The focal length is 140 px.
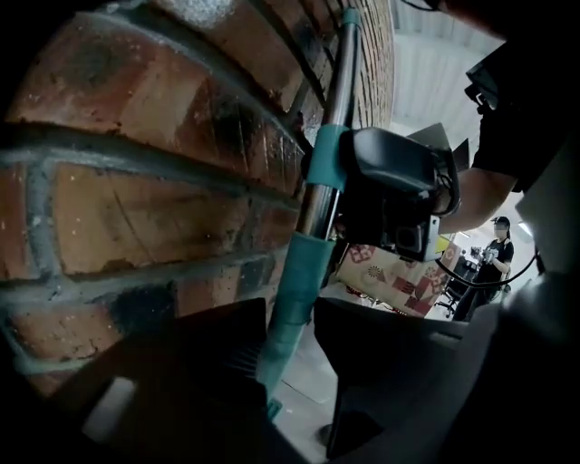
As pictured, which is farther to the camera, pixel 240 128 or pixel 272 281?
pixel 272 281

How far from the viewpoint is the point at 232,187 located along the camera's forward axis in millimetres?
83

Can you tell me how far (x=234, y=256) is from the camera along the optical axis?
10.8 cm

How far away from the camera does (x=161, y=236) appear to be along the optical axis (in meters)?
0.056

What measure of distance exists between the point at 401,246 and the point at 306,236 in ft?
0.383

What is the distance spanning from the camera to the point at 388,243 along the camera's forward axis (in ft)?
0.457

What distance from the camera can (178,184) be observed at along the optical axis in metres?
0.056

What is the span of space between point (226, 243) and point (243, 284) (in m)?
0.058

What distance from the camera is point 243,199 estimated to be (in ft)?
0.310

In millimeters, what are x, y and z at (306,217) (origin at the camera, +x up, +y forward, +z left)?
(8, 79, -10)

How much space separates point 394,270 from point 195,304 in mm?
542

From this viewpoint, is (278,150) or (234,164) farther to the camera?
(278,150)

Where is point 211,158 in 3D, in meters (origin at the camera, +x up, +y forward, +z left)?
(0.040, 0.064, 0.043)

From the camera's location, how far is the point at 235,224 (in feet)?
0.318

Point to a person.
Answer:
[496,245]

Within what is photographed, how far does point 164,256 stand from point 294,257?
0.251 feet

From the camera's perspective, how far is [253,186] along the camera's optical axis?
9.7cm

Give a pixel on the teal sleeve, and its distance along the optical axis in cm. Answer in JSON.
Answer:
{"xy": [292, 299], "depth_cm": 8.3}

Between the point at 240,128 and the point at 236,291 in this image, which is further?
the point at 236,291
